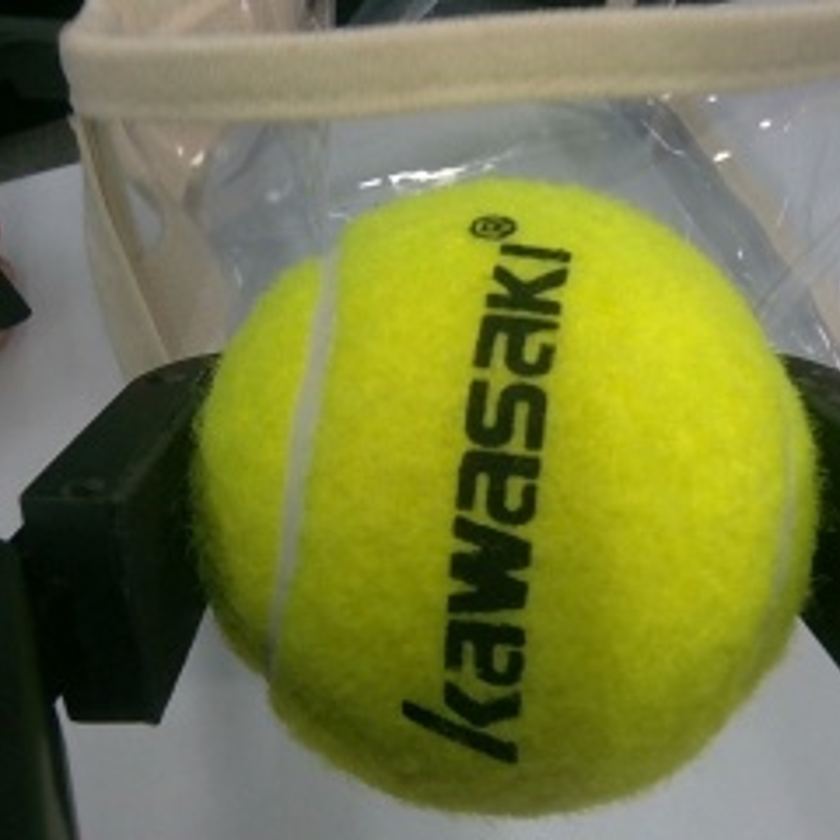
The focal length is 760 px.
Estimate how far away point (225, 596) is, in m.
0.078
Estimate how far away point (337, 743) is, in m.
0.075
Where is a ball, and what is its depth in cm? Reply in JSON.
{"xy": [505, 463], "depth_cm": 6.5}
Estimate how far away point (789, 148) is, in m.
0.356
